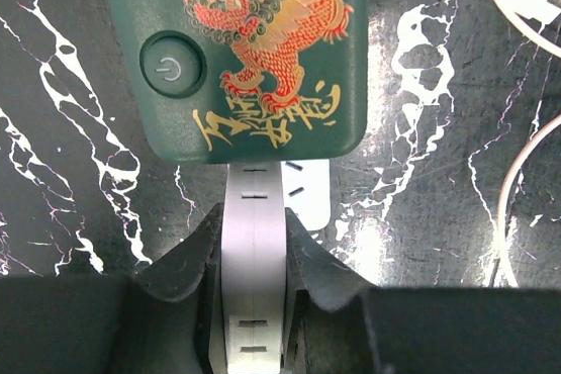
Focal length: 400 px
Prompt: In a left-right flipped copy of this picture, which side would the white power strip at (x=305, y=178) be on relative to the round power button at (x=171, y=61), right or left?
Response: Left.

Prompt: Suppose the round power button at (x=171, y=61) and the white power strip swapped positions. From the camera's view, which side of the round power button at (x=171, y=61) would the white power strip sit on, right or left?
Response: Left.

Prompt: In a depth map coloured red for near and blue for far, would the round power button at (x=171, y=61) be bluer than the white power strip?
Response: No.

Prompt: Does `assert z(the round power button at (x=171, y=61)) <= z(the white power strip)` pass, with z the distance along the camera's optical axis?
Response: Yes.

